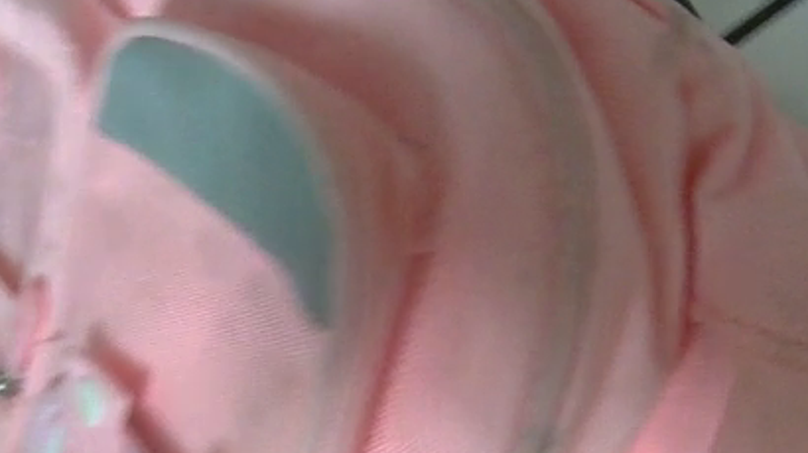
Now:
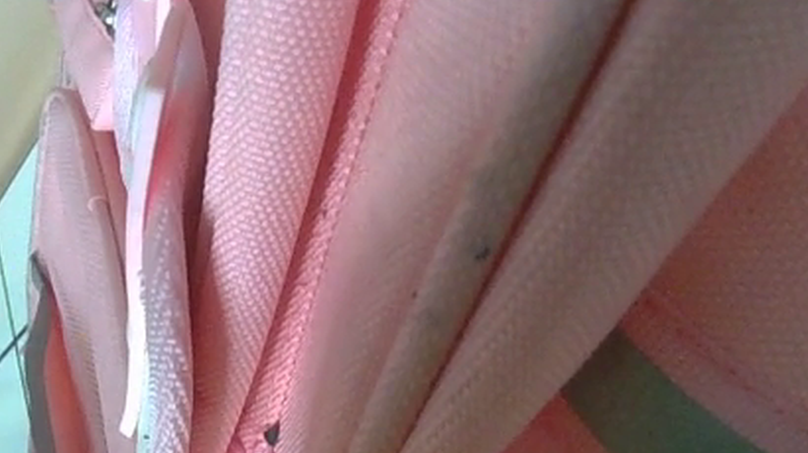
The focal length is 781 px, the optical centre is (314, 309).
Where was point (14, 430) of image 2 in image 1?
out of view
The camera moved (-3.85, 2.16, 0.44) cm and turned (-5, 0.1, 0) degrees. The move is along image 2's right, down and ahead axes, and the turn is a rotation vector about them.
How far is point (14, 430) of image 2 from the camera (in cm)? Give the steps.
Same point in image 1: out of view, so can't triangulate
Estimated depth ≈ 53.6 cm
